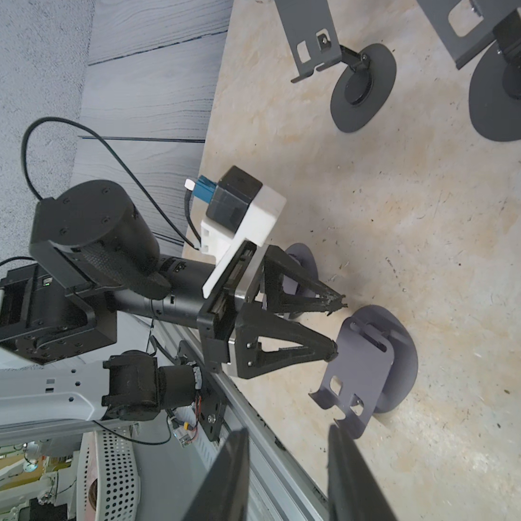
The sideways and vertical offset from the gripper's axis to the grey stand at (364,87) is 0.073 m right and 0.084 m up.
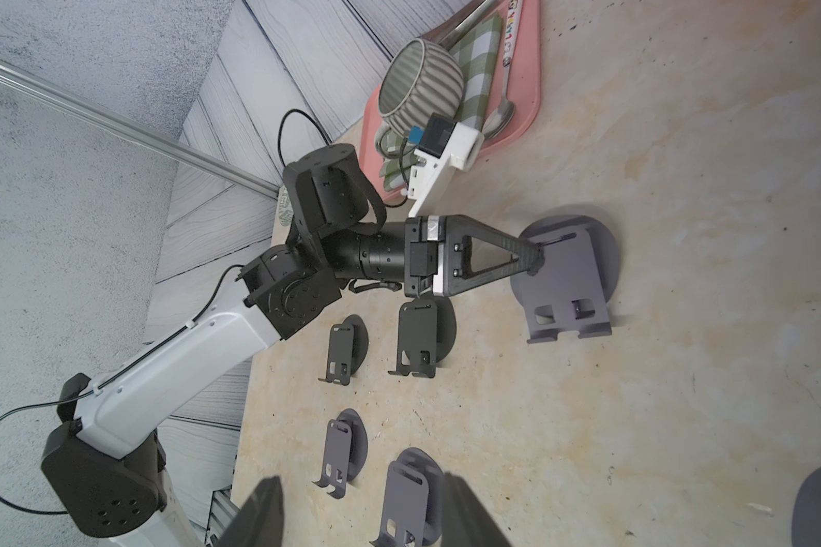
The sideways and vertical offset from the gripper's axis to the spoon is 0.146 m right and 0.070 m up.
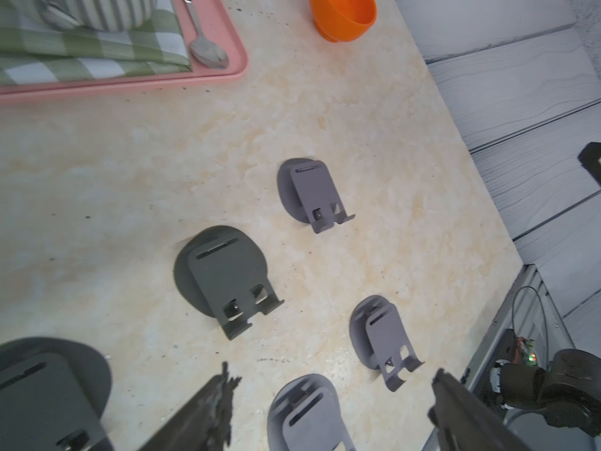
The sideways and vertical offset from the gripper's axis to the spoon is 0.132 m left and 0.136 m up.
